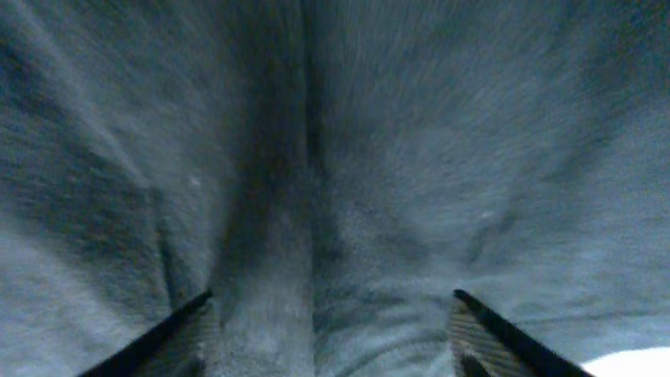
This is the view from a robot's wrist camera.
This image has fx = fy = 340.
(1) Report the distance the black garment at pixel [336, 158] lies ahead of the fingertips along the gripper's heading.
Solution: Approx. 1.1 centimeters.
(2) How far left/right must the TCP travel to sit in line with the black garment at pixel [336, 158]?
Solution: Right by 0.1 centimeters.
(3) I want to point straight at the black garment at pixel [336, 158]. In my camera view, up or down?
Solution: Up.
